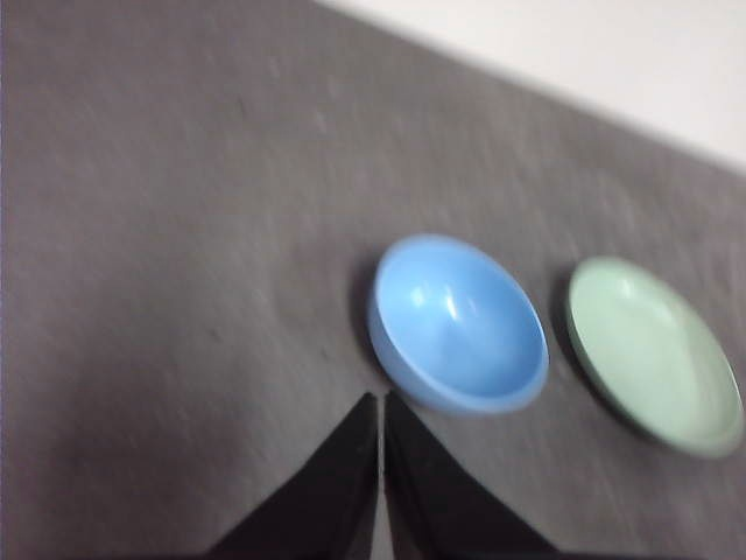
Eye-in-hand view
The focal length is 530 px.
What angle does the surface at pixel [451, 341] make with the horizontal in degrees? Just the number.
7
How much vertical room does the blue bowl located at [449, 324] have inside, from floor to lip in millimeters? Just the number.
47
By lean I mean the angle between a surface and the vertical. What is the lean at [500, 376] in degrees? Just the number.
30
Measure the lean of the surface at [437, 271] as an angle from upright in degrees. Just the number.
31
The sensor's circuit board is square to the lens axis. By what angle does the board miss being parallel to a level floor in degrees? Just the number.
44
